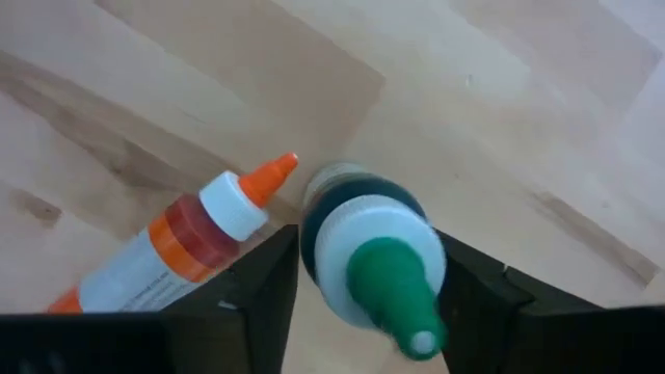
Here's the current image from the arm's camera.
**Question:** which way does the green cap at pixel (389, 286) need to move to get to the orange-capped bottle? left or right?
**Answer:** Left.

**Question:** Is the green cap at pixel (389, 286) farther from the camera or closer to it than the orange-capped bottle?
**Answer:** Closer.

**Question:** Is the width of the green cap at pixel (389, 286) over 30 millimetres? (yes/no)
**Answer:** No.

